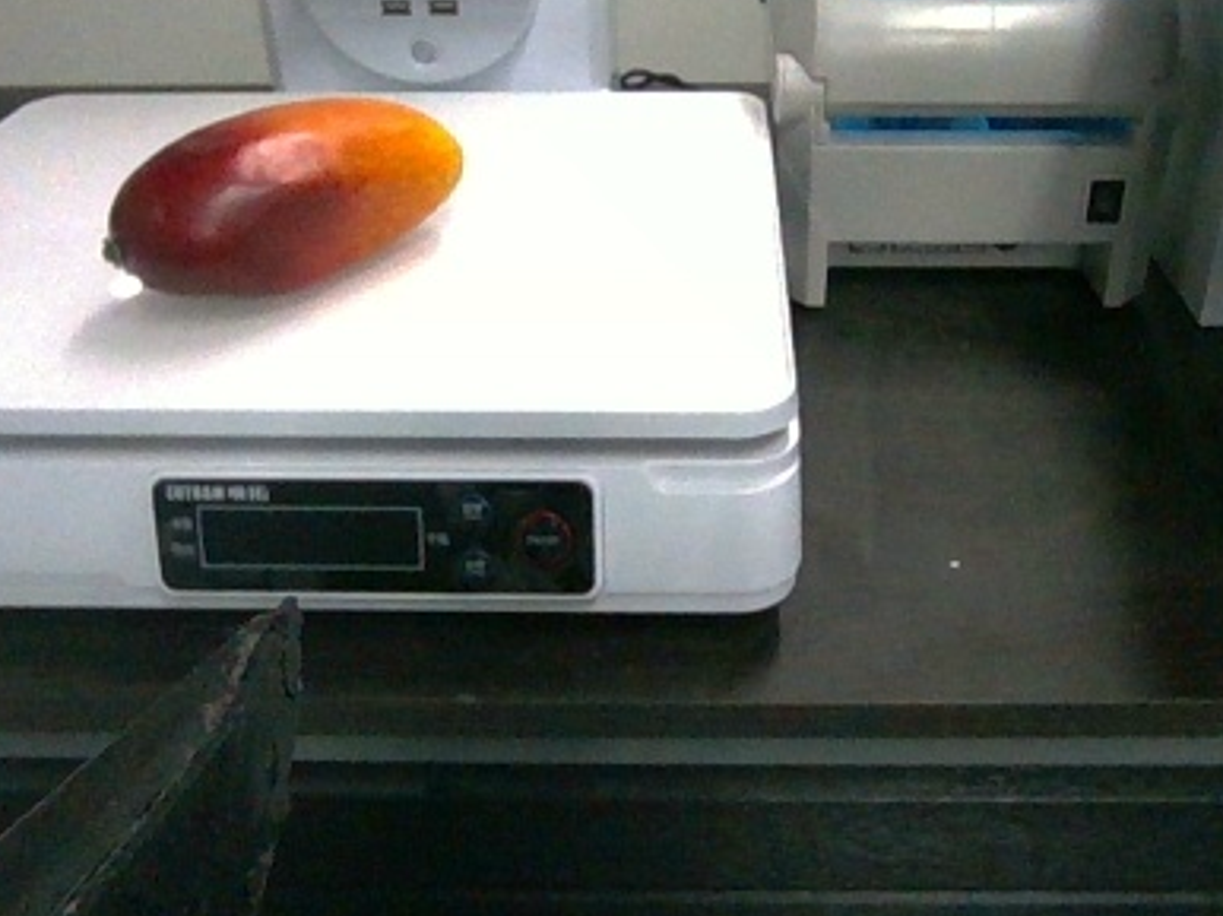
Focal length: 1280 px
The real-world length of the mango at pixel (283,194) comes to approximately 5 inches.
